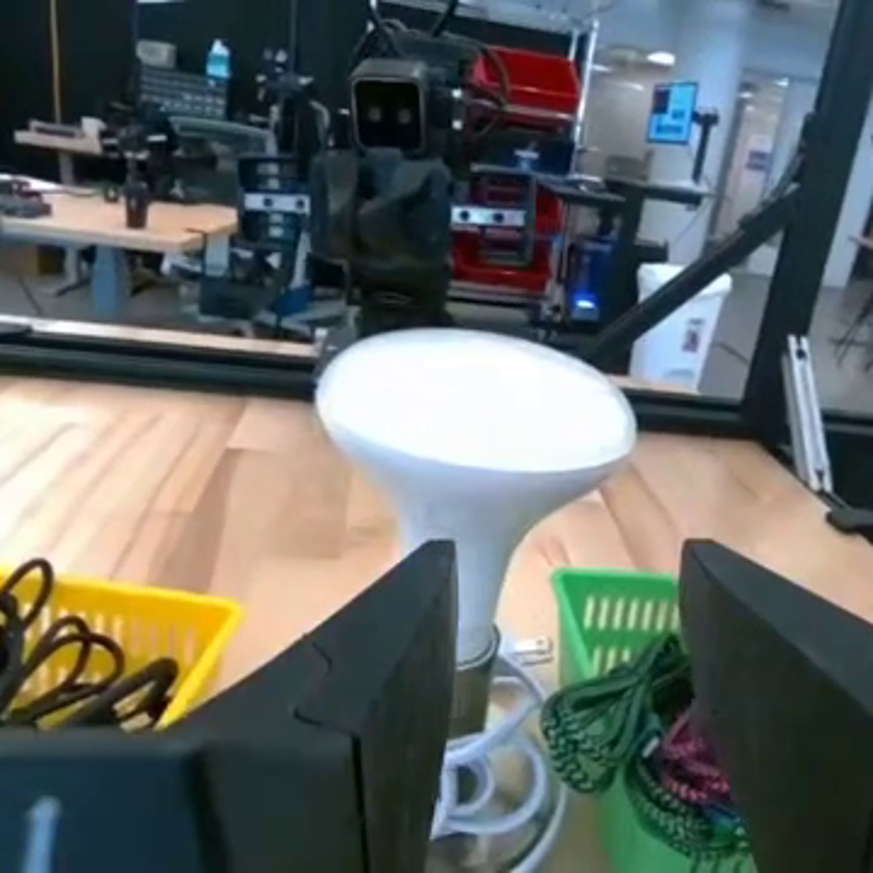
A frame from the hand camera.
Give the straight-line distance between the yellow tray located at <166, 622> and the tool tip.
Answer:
24.2 cm.
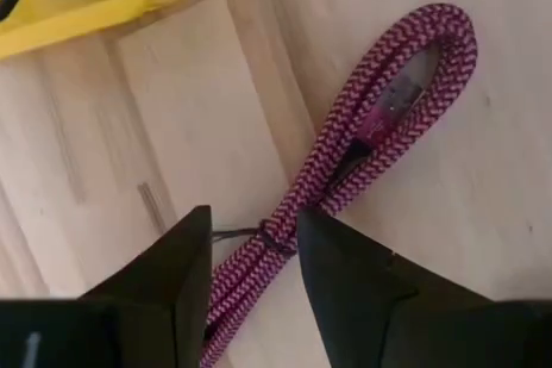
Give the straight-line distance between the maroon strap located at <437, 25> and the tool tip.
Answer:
7.4 cm.
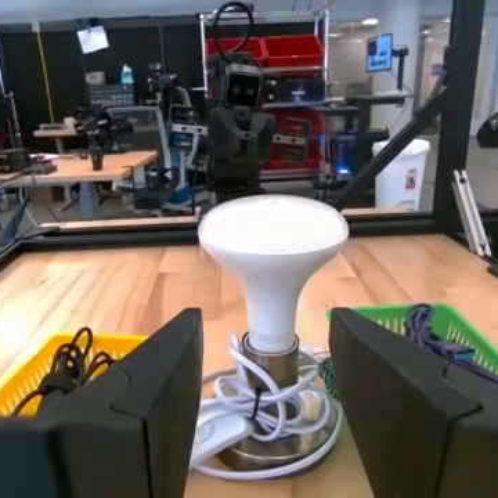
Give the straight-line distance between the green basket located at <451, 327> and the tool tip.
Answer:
33.3 cm.
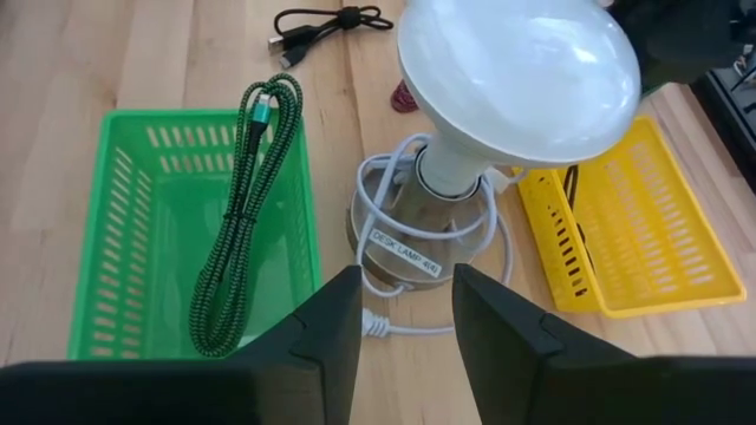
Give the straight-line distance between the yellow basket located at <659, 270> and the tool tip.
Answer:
25.8 cm.
